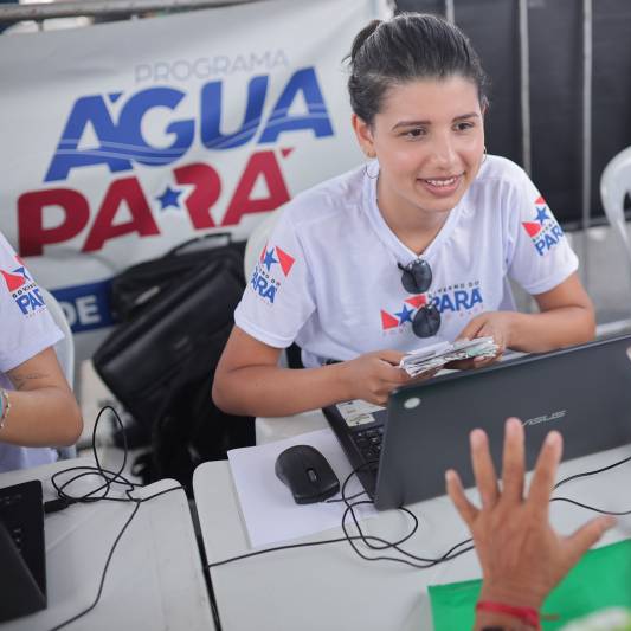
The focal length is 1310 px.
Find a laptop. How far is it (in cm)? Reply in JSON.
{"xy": [487, 404], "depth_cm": 154.5}
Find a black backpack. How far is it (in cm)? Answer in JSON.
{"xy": [175, 355], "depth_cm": 246.7}
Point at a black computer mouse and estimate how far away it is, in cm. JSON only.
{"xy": [307, 474], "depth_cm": 165.7}
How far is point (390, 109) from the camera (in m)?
1.863
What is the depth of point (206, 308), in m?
2.545
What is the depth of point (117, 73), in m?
2.619
